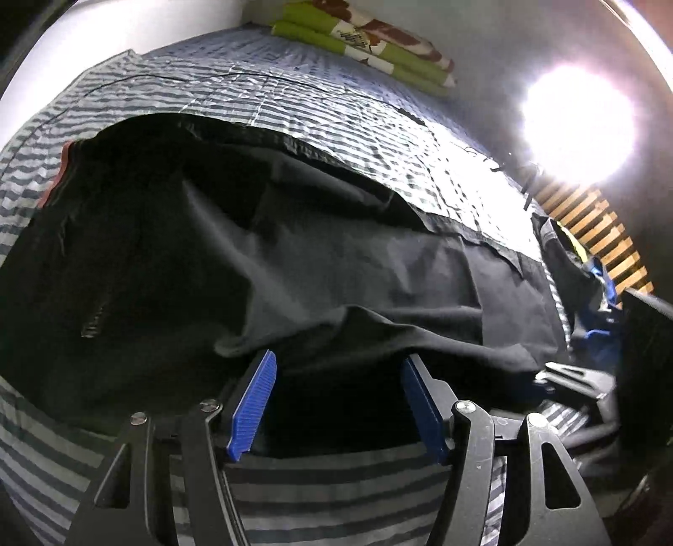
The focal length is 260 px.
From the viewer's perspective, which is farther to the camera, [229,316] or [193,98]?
[193,98]

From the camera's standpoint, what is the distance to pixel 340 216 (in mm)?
199

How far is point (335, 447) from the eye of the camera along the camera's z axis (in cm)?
12.1

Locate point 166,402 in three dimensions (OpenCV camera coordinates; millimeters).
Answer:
(-85, 58, 97)

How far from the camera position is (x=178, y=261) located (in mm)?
126

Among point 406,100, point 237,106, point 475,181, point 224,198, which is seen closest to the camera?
point 224,198

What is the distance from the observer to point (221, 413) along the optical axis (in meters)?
0.067

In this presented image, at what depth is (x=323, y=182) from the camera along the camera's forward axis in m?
0.191

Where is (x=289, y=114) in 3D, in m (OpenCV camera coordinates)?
(-0.070, -0.247, 0.309)

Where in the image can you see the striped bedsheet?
[336,482]

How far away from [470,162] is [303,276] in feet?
1.935

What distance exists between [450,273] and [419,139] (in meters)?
0.377

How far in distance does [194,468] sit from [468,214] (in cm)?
43.5

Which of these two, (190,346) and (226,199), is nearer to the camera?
(190,346)

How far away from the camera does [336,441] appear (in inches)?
4.79

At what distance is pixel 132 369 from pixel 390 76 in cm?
123.8

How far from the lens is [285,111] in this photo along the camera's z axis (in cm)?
31.1

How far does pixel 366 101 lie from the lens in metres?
0.464
